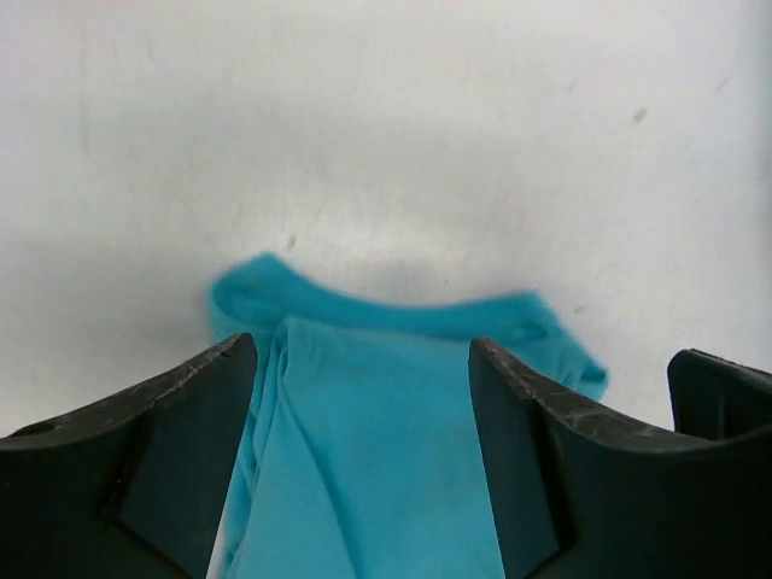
you're the gripper. is the teal cloth seen at x=375, y=458 less than 53 millimeters from your fingertips?
Answer: no
